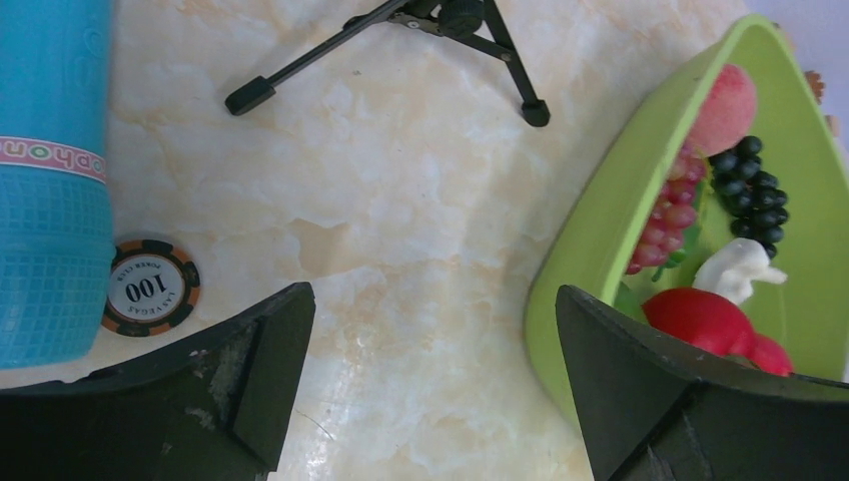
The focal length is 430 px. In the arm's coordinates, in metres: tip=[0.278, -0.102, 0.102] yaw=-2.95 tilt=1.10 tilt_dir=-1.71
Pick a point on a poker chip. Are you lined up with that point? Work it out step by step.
Poker chip: pixel (154, 281)
Going straight down, the gripper lands at: (339, 296)
Offset right in the picture ≈ -0.080 m
Offset up in the picture ≈ 0.005 m
Picture right, in the arm's axes = (cos(yaw), sin(yaw)) = (cos(-2.95), sin(-2.95)) = (-0.982, -0.190)
Picture up, in the arm's axes = (-sin(yaw), cos(yaw)) = (0.190, -0.982)
Move = offset right × picture right + offset up × picture up = -0.080 × (-0.982, -0.190) + 0.005 × (0.190, -0.982) = (0.080, 0.010) m
Goal = tip + move = (0.278, -0.102) + (0.080, 0.010) = (0.358, -0.092) m
Length of the move = √(0.080² + 0.010²) = 0.081 m
Lined up (within 0.02 m)? 0.081 ≥ 0.02, so no
